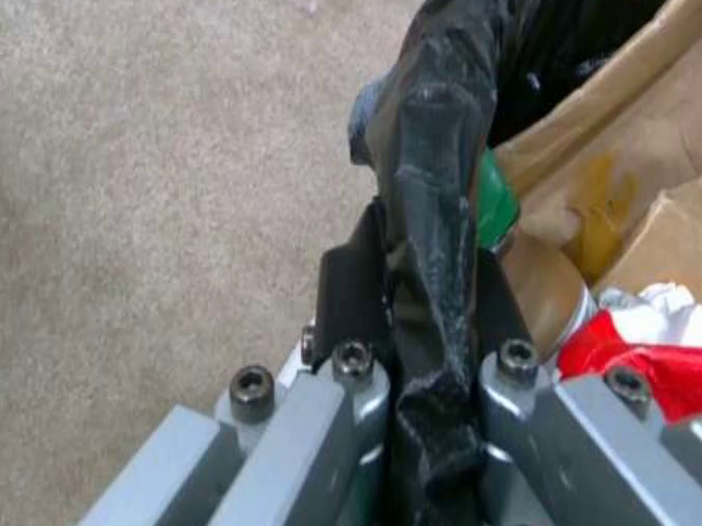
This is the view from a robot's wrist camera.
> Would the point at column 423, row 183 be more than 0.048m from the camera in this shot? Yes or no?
yes
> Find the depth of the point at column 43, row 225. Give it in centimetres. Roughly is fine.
Estimated at 46cm.
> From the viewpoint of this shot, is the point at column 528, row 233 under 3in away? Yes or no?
no
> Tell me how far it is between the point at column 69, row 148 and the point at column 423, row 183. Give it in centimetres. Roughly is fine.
51cm
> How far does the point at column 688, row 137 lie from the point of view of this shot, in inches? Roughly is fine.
6in, roughly.
